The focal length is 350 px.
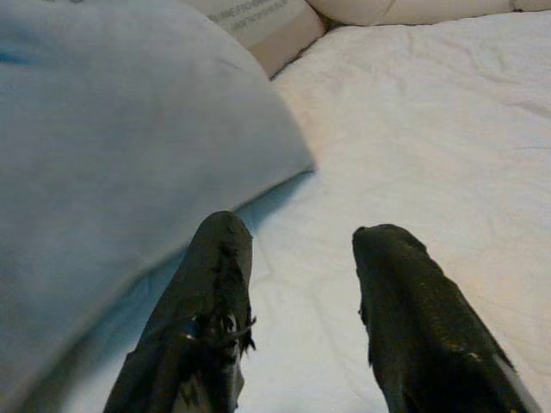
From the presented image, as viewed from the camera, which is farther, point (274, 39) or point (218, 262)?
point (274, 39)

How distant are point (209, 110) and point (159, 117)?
4.6 centimetres

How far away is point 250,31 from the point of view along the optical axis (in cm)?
60.1

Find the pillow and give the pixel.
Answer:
(113, 164)

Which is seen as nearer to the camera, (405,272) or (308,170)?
(405,272)

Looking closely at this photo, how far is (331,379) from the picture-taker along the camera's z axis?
22.1 centimetres

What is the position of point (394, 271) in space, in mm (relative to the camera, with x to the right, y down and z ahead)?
(25, 14, 73)

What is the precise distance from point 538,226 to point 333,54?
0.559 meters

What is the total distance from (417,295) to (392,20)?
0.966 m

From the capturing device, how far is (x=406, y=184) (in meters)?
0.361

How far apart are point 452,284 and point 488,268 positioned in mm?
237

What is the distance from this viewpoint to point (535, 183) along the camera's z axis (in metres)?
0.333

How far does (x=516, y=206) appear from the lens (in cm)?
31.2

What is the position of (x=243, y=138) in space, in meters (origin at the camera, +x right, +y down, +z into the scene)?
(-0.030, -0.059, 0.314)

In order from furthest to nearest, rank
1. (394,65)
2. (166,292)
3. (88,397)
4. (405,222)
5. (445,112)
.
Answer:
(394,65)
(445,112)
(405,222)
(88,397)
(166,292)

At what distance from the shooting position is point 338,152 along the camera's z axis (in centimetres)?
42.9

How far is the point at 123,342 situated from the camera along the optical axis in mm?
259

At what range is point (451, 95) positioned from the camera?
508 mm
